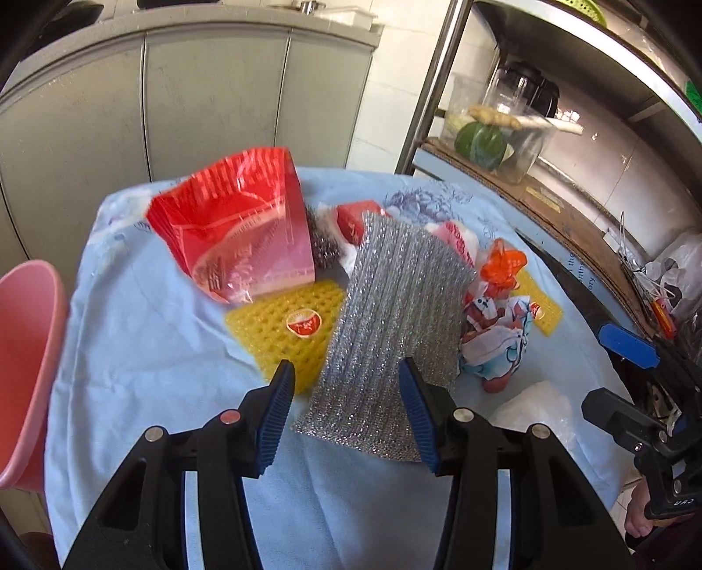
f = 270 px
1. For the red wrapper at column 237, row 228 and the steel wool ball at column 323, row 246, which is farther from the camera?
steel wool ball
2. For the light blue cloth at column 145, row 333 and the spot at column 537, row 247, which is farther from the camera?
spot at column 537, row 247
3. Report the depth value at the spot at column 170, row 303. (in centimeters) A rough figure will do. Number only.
16
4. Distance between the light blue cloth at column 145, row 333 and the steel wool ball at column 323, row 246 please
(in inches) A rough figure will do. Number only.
5
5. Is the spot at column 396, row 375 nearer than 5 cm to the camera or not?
No.
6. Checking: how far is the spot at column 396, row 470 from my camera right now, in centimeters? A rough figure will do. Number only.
12
